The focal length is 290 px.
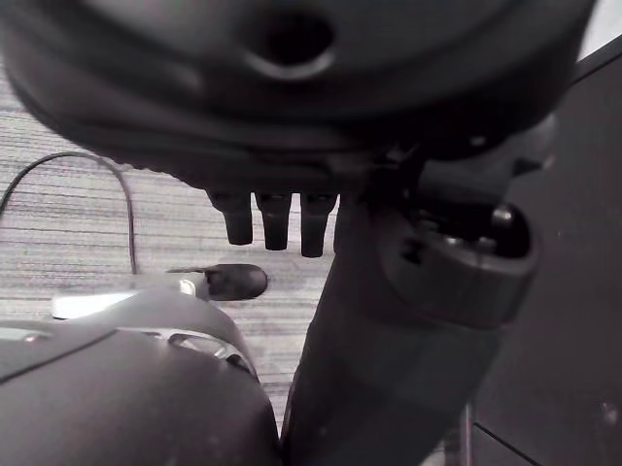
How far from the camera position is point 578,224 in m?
0.284

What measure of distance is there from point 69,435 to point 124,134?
0.237 ft

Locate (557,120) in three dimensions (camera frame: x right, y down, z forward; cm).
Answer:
(25.3, -12.5, 30.2)

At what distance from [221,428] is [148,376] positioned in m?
0.033

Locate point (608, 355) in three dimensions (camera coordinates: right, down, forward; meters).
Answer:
(0.265, 0.102, 0.258)

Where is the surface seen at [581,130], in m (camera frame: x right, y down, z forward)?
(0.258, -0.106, 0.279)

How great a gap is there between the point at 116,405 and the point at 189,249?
48.1 cm

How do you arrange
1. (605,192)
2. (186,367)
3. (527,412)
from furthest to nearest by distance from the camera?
(527,412)
(605,192)
(186,367)

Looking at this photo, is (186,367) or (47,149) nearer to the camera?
(186,367)

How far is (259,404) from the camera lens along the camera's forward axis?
93mm

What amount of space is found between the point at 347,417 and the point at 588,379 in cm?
33.6

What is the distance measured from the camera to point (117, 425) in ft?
0.257

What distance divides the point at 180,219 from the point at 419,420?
550 mm

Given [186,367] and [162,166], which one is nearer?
[162,166]

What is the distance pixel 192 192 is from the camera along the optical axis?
0.555 m

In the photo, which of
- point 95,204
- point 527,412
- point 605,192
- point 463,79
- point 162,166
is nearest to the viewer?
point 463,79

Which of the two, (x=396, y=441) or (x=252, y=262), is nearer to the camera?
(x=396, y=441)

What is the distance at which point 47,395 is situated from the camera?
81mm

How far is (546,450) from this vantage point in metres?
0.317

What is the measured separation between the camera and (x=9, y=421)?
69 mm

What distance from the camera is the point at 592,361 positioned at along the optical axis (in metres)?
0.273

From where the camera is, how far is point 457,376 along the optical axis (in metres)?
0.062

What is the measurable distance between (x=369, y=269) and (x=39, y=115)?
4.14 inches
